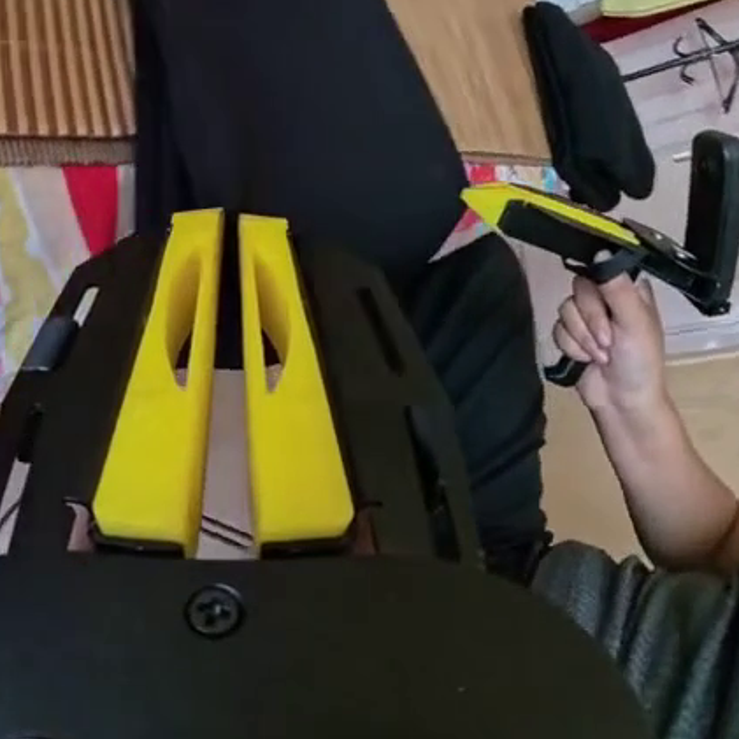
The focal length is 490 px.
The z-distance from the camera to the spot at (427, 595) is 0.06 m.
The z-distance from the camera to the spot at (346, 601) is 0.06 m.
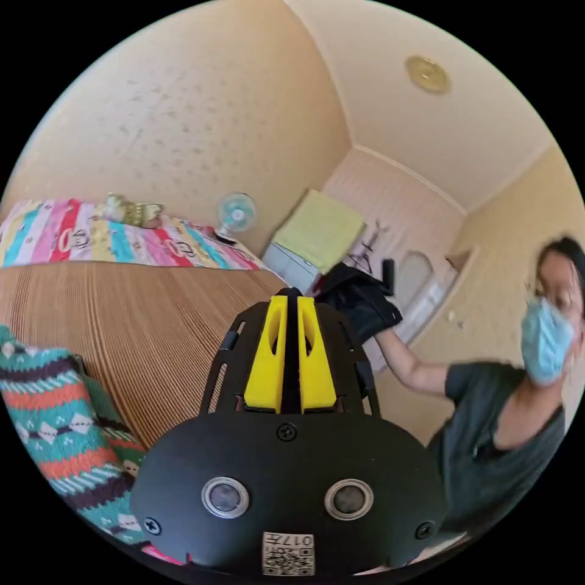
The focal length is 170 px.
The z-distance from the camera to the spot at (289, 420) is 0.05 m.
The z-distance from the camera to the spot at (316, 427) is 0.05 m.
